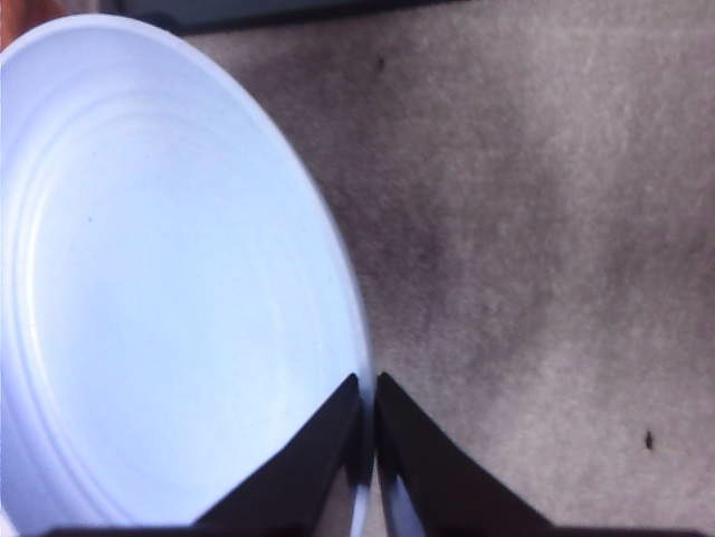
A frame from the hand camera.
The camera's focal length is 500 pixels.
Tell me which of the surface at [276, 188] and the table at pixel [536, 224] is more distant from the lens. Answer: the table at pixel [536, 224]
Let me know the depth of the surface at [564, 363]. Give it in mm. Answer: 169 millimeters
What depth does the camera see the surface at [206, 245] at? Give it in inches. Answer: 6.1 inches
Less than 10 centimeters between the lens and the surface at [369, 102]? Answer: no
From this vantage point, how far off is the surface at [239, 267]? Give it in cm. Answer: 15.0 centimeters
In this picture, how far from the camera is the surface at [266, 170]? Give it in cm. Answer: 13.4 centimeters
